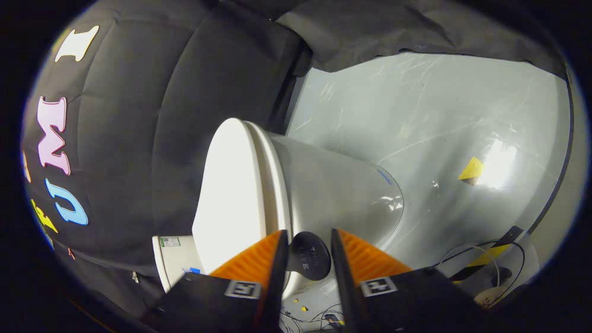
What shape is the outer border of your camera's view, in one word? Round
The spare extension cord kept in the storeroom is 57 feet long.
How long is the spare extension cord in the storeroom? 57 feet
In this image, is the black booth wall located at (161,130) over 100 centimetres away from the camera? nope
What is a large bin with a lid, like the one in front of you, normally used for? It is normally used for holding rubbish or storing things.
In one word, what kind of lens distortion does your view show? Fisheye
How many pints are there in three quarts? Six pints
